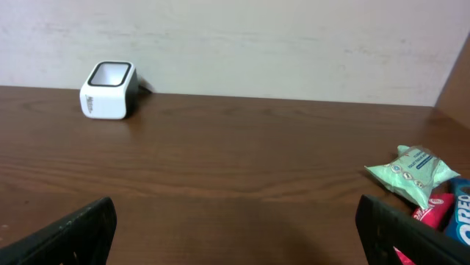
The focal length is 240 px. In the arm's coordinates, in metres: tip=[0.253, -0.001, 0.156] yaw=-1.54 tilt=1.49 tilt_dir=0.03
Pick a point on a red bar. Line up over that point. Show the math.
Red bar: at (433, 214)
Going straight down, the gripper lands: below the image
Error right in the image ≈ 0.256 m
Error up in the image ≈ 0.144 m
Image right, in the arm's axes = (cos(yaw), sin(yaw)) = (cos(-1.54), sin(-1.54)) = (0.031, -1.000)
Image up, in the arm's axes = (-sin(yaw), cos(yaw)) = (1.000, 0.031)
Move = error right * image right + error up * image up = 0.256 * (0.031, -1.000) + 0.144 * (1.000, 0.031) = (0.152, -0.252) m
New position = tip + move = (0.253, -0.001) + (0.152, -0.252) = (0.405, -0.253) m
Length of the move = sqrt(0.152^2 + (-0.252)^2) = 0.294 m
Lined up already (within 0.02 m)? 0.294 >= 0.02, so no
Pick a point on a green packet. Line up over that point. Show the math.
Green packet: at (413, 173)
Going straight down, the gripper lands: below the image
Error right in the image ≈ 0.255 m
Error up in the image ≈ 0.197 m
Image right, in the arm's axes = (cos(yaw), sin(yaw)) = (cos(-1.54), sin(-1.54)) = (0.031, -1.000)
Image up, in the arm's axes = (-sin(yaw), cos(yaw)) = (1.000, 0.031)
Move = error right * image right + error up * image up = 0.255 * (0.031, -1.000) + 0.197 * (1.000, 0.031) = (0.205, -0.249) m
New position = tip + move = (0.253, -0.001) + (0.205, -0.249) = (0.458, -0.250) m
Length of the move = sqrt(0.205^2 + (-0.249)^2) = 0.323 m
Lined up already (within 0.02 m)? 0.323 >= 0.02, so no
